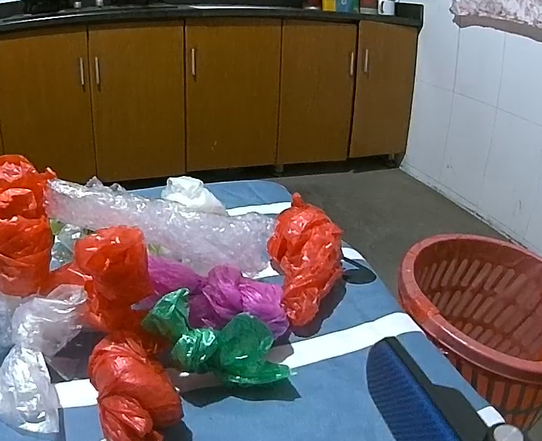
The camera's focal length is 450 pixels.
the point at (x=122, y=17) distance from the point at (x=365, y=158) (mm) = 1397
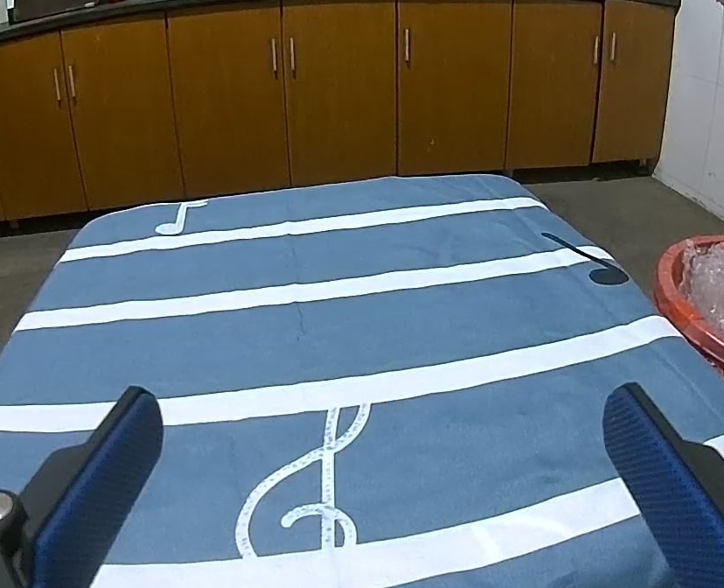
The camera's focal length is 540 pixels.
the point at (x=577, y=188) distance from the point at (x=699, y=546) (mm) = 2070
